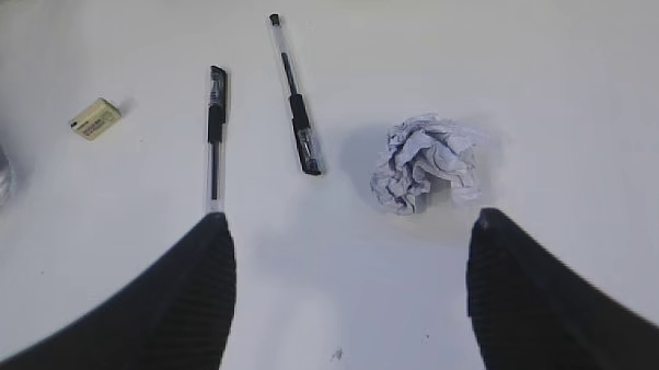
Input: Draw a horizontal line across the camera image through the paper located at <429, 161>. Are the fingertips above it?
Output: no
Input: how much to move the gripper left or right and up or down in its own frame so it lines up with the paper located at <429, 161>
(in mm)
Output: right: 54 mm, down: 91 mm
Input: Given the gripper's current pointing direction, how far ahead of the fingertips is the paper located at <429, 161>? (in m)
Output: 0.188 m
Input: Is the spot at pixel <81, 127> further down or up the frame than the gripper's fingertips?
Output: up
